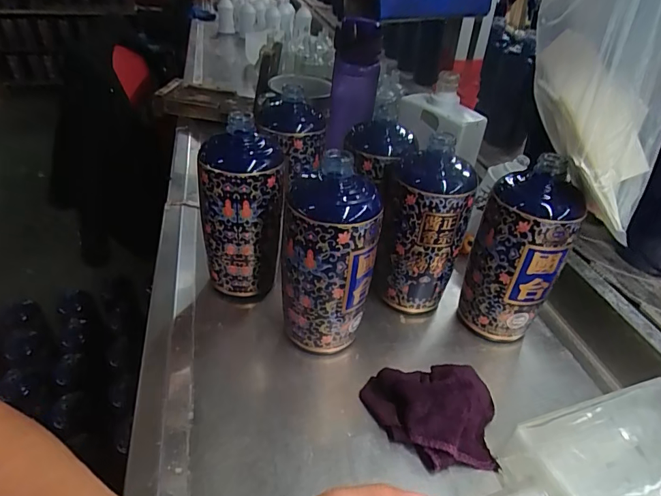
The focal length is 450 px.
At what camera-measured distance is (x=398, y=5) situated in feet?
1.587

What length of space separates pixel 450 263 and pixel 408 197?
8.7 cm

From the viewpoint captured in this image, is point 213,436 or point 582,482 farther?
point 213,436

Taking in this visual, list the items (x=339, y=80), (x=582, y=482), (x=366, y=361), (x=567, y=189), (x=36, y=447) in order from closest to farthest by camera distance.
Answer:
1. (x=36, y=447)
2. (x=582, y=482)
3. (x=567, y=189)
4. (x=366, y=361)
5. (x=339, y=80)

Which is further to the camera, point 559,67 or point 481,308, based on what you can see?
point 481,308

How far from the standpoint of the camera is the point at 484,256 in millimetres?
427

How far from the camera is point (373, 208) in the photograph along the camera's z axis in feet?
1.186

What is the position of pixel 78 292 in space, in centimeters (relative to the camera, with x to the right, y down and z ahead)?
(-61.5, 10.9, 108.9)

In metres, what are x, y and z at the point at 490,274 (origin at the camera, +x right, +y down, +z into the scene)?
(0.151, 0.025, 0.422)

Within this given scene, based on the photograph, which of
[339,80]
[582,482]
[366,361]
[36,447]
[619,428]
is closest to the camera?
[36,447]

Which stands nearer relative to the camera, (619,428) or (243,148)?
(619,428)

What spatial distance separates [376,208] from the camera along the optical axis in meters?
0.363

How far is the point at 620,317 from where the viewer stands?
0.460 metres

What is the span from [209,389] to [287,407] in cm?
7.1

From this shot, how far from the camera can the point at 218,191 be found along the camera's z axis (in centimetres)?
40.6

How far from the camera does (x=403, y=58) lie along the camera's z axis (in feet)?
3.686

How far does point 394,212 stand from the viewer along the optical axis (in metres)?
0.430

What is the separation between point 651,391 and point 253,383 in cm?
34.0

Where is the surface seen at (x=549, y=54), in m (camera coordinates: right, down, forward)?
(0.199, -0.175, 0.405)

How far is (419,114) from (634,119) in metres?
0.239

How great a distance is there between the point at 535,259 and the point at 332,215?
0.189 meters

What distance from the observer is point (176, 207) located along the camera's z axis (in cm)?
62.5

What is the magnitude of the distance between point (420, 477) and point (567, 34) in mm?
390
